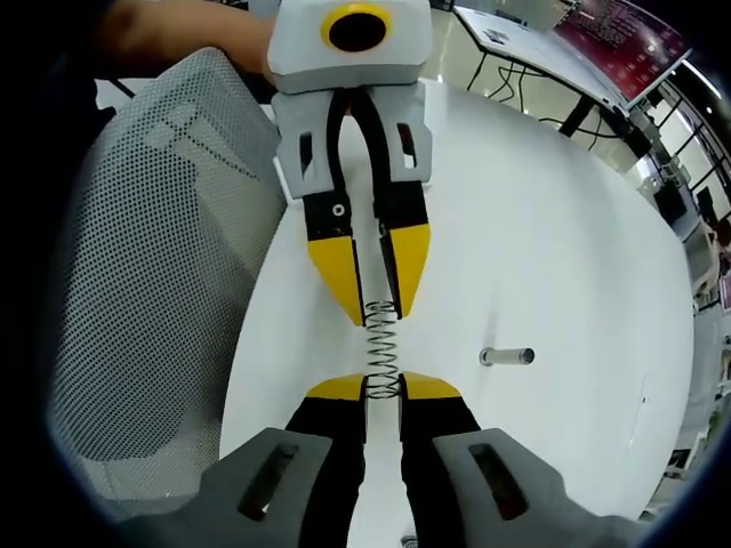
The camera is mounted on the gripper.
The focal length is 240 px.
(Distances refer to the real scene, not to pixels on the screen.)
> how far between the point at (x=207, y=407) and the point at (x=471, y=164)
39.7 centimeters
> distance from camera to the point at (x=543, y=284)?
20.6 centimeters
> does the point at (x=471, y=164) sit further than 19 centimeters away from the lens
yes
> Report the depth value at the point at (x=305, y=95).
9.8 centimeters
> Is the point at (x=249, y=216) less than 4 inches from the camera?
no
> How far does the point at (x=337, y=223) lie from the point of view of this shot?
11.1 centimeters
